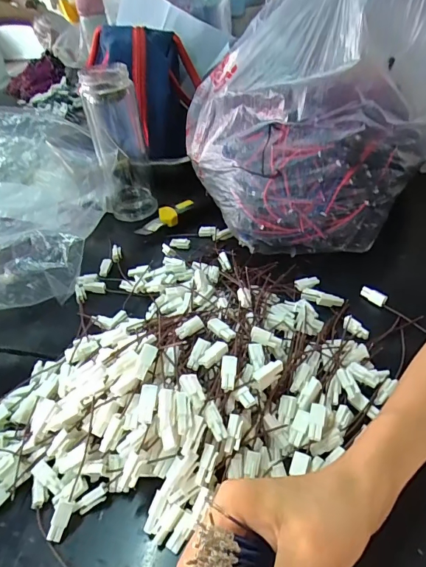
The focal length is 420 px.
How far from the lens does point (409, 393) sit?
0.890 ft

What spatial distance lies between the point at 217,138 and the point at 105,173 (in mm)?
179

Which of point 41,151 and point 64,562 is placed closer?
point 64,562

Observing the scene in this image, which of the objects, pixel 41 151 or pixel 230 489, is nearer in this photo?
pixel 230 489

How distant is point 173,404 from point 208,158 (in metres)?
0.31

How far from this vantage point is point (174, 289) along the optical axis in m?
0.42

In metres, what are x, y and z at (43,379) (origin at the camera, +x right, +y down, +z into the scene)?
(-0.141, 0.080, 0.346)

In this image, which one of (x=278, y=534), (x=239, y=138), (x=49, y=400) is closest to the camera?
(x=278, y=534)

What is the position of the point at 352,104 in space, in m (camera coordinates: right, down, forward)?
(0.136, -0.174, 0.406)

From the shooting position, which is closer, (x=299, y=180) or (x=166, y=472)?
(x=166, y=472)

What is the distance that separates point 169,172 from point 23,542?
1.572 feet

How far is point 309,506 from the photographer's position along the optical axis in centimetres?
21.1

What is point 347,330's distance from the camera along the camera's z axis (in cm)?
37.8

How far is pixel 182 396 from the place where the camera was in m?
0.27

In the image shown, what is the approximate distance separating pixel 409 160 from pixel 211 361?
0.32m

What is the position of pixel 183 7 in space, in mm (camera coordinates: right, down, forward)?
(-52, -497, 750)

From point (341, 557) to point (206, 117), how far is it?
0.45 meters

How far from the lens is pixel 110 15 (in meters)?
0.81

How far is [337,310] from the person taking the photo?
40.6 centimetres

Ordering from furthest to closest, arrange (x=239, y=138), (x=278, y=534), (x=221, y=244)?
(x=221, y=244)
(x=239, y=138)
(x=278, y=534)

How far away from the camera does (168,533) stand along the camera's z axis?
0.26m

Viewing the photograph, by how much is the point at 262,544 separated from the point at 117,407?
0.425 ft

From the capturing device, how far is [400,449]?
24.9cm
